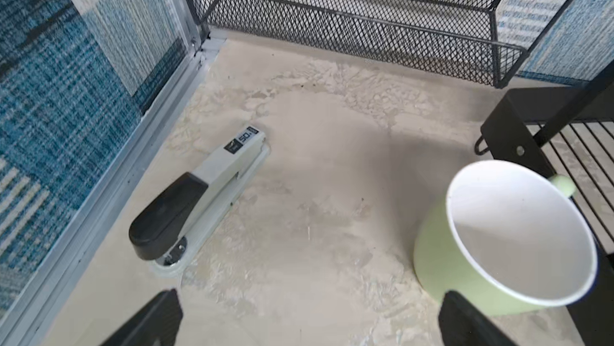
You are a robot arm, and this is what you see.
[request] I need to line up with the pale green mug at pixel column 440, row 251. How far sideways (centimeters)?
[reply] right 8.5
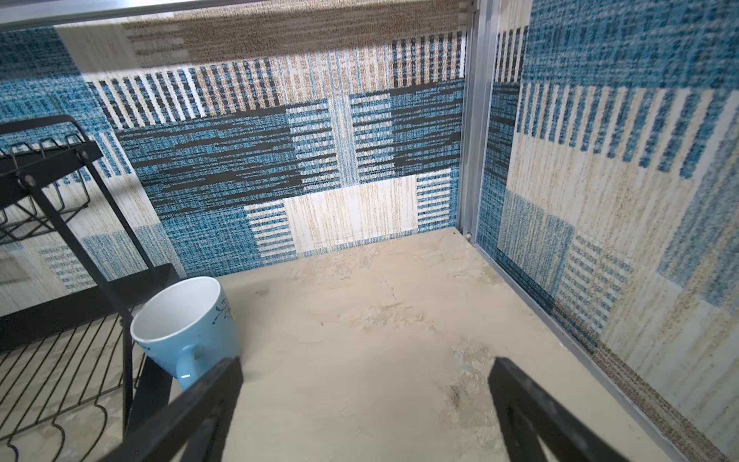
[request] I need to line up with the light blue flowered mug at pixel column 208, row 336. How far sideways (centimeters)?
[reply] left 15.8
